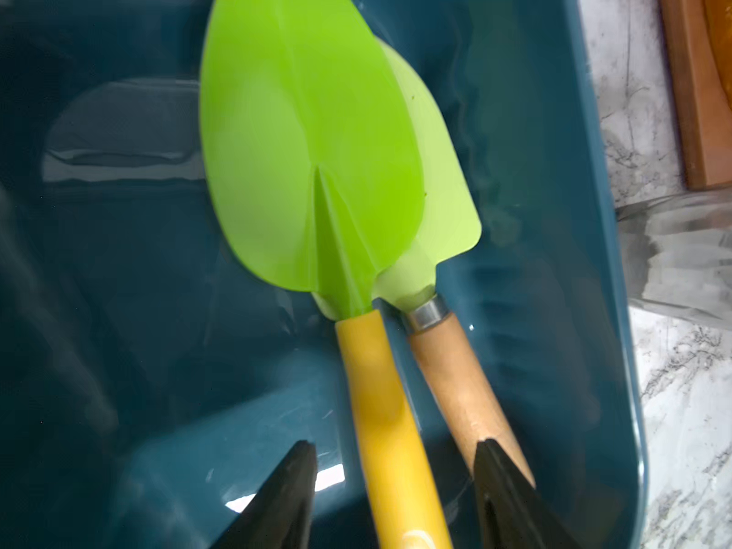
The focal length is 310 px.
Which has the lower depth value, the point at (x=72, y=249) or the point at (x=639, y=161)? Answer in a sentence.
Between the point at (x=639, y=161) and the point at (x=72, y=249), the nearer to the camera turns out to be the point at (x=72, y=249).
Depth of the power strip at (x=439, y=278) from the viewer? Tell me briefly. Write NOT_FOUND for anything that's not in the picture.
NOT_FOUND
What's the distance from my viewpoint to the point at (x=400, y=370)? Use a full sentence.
The camera's distance to the point at (x=400, y=370) comes out to 0.130 metres.
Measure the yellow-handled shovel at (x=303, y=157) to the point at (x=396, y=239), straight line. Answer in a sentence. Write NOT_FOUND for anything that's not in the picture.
The 3D distance between the yellow-handled shovel at (x=303, y=157) and the point at (x=396, y=239) comes to 0.038 metres.
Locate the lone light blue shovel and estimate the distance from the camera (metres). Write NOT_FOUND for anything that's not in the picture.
NOT_FOUND
